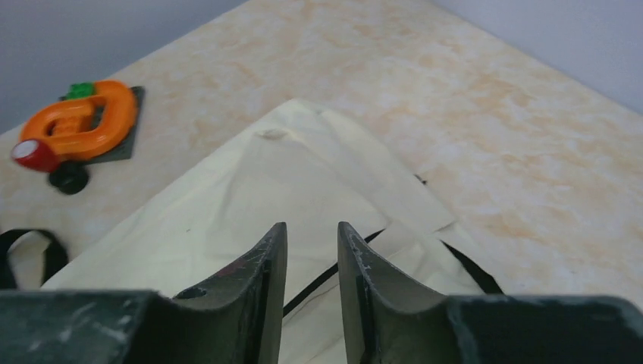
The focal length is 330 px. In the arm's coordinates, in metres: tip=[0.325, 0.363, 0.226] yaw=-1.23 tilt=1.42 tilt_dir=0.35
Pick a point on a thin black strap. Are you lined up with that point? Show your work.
Thin black strap: at (57, 258)
Going straight down, the gripper lands at: (330, 314)
Gap right in the image ≈ -0.314 m
Gap up in the image ≈ 0.063 m
Image right, in the arm's axes = (cos(yaw), sin(yaw)) = (cos(-1.23), sin(-1.23)) = (0.334, -0.942)
Image up, in the arm's axes = (-sin(yaw), cos(yaw)) = (0.942, 0.334)
Move = gap right × image right + gap up × image up = -0.314 × (0.334, -0.942) + 0.063 × (0.942, 0.334) = (-0.046, 0.317) m
Target = tip + move = (0.325, 0.363) + (-0.046, 0.317) = (0.279, 0.680) m
Length of the move = √((-0.046)² + 0.317²) = 0.320 m
Lined up (within 0.02 m)? 0.320 ≥ 0.02, so no
